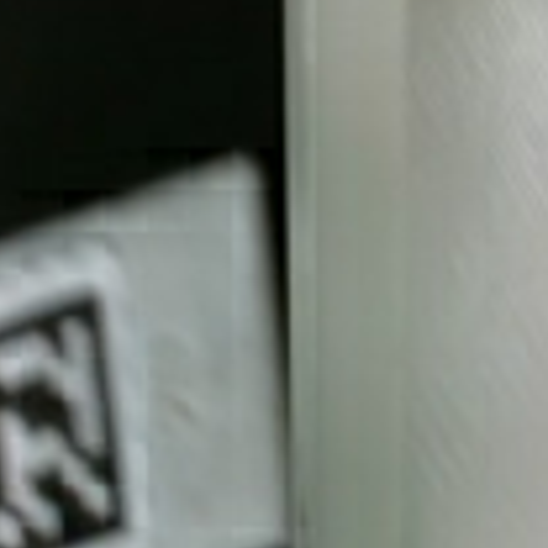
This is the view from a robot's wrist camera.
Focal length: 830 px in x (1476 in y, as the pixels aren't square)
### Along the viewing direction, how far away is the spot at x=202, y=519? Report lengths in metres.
Around 0.142 metres.

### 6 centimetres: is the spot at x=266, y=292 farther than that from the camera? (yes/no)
yes

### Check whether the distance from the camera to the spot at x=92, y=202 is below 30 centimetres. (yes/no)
yes

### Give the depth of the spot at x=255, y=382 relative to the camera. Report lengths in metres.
Depth: 0.142 metres.

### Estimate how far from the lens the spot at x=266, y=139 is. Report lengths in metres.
Somewhere near 0.146 metres.

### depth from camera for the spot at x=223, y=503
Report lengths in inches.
The spot at x=223, y=503 sits about 5.6 inches away.

